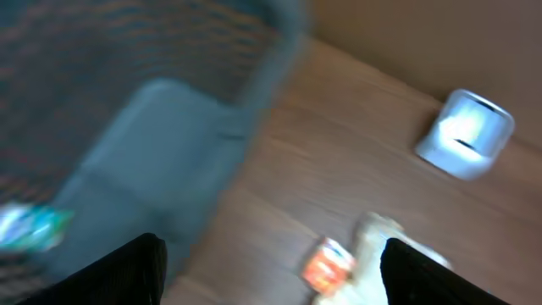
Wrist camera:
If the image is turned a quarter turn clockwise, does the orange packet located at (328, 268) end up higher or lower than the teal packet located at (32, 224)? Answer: lower
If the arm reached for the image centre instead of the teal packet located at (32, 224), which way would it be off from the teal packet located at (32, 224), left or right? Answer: right
